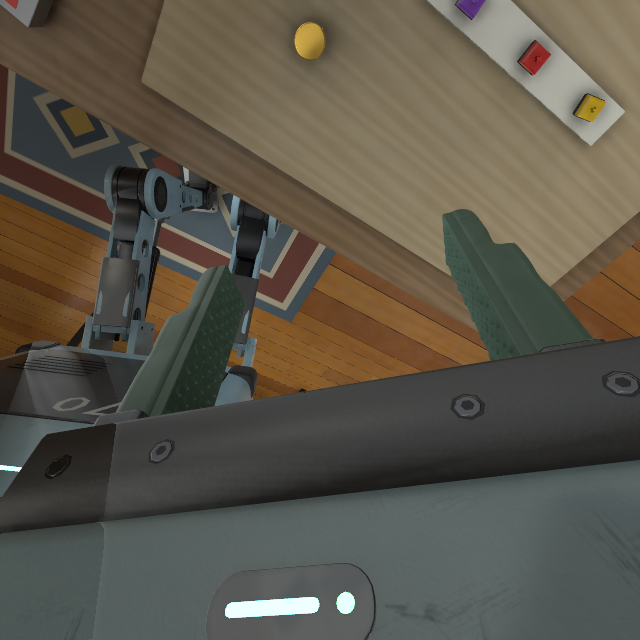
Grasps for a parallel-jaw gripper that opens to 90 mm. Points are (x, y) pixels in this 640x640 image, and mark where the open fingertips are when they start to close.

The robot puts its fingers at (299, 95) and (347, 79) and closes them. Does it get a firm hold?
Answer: No

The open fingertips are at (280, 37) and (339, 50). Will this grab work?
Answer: Yes

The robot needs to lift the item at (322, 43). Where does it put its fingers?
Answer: [[289, 11], [330, 67]]

